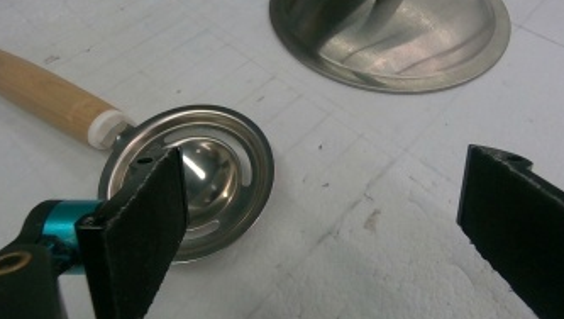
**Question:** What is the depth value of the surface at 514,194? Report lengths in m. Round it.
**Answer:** Looks like 0.08 m.

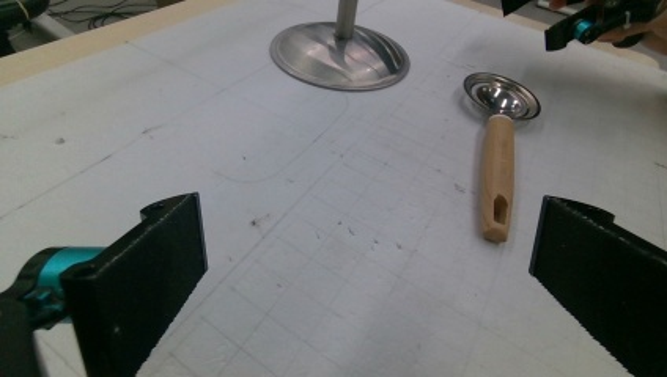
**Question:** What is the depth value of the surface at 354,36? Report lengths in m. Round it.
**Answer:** Looks like 0.38 m.

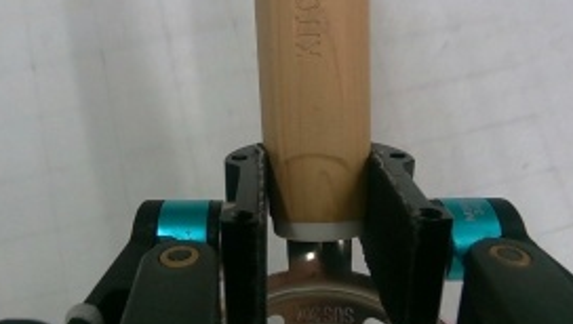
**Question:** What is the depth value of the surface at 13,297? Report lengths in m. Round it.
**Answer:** Looks like 0.14 m.

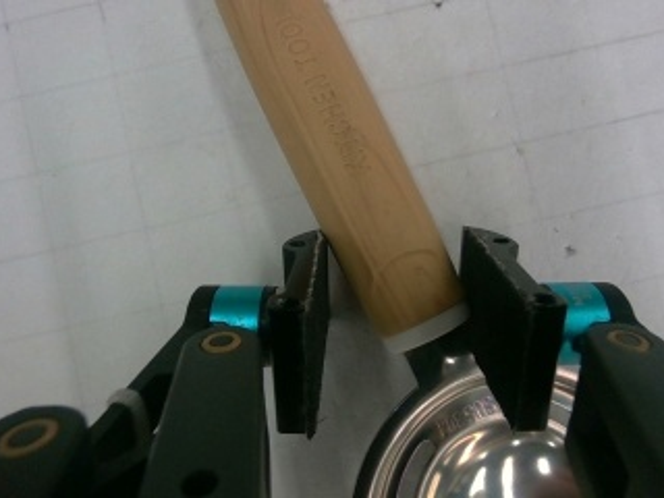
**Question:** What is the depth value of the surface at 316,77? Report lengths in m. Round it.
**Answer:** Looks like 0.09 m.

